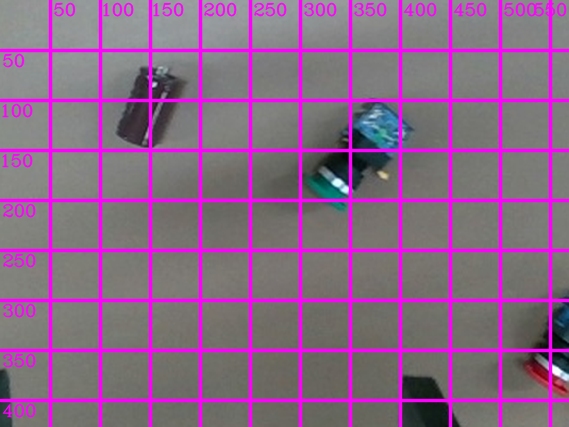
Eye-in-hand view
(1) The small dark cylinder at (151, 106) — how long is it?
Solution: Roughly 59 mm.
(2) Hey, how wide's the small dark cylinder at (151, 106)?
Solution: Roughly 35 mm.
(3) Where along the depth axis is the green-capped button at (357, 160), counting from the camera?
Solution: Roughly 469 mm.
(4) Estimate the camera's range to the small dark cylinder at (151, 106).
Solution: Roughly 459 mm.
